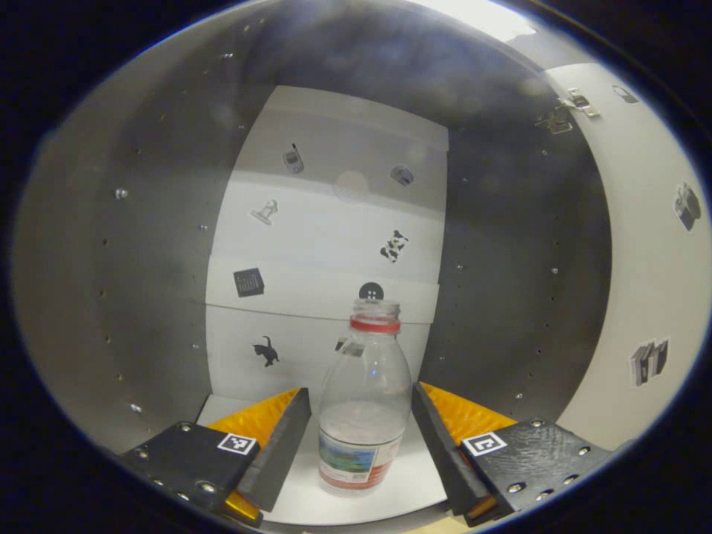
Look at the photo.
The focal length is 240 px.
- Give me the range from the camera to the surface at (500, 153). [centimetres]
- 26.6 centimeters.
- Camera distance of the surface at (506, 164)? [centimetres]
- 25.7 centimeters.
- What's the depth to the surface at (383, 174)? [centimetres]
- 36.8 centimeters.
- Tell me the distance from the viewpoint to the surface at (416, 198). [centimetres]
- 38.5 centimeters.
- Camera-to-surface at (238, 269) range? [centimetres]
- 30.3 centimeters.
